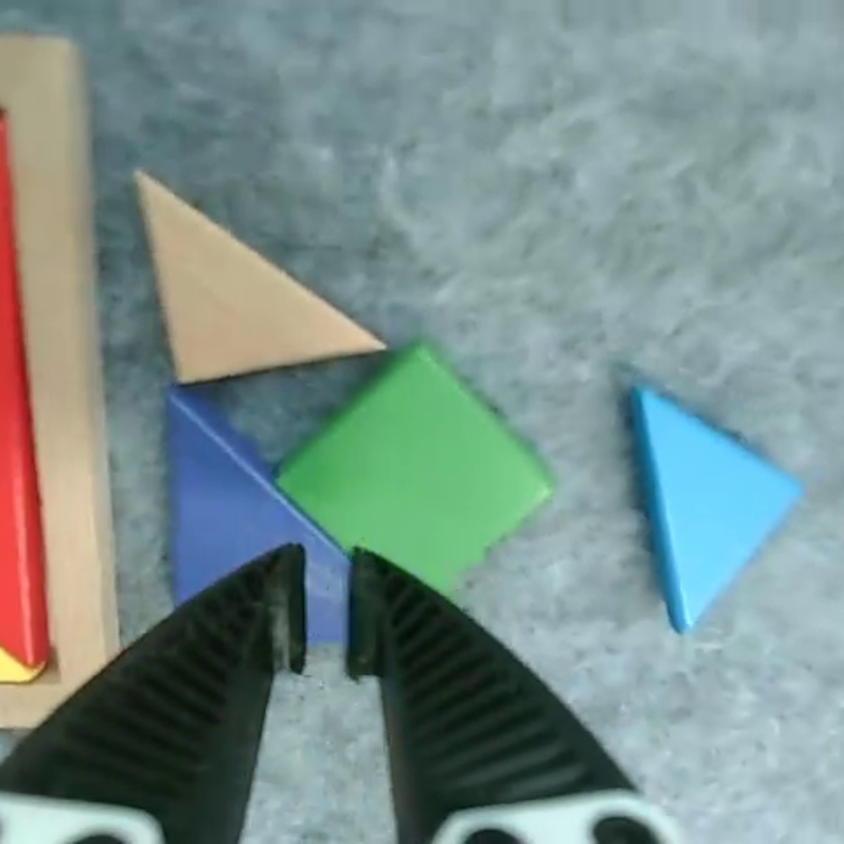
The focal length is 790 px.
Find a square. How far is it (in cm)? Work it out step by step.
Location: (415, 475)
Edge pixels: (347, 549), (487, 409)
Size in the image = sqrt((487 - 347)^2 + (549 - 409)^2) = 198 px
True size ≈ 3.5 cm
Distance from the camera = focal length * true size / size in the image = 790 * 3.5 / 198 = 14.0 cm
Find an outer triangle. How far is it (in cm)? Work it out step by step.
Location: (240, 315)
Edge pixels: (178, 377), (262, 258)
Size in the image = sqrt((262 - 178)^2 + (377 - 258)^2) = 146 px
True size ≈ 2.4 cm
Distance from the camera = focal length * true size / size in the image = 790 * 2.4 / 146 = 13.0 cm
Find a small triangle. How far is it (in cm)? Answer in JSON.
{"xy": [716, 496], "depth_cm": 13.8}
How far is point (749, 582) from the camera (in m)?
0.152
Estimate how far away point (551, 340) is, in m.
0.139
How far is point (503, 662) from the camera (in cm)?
10.0
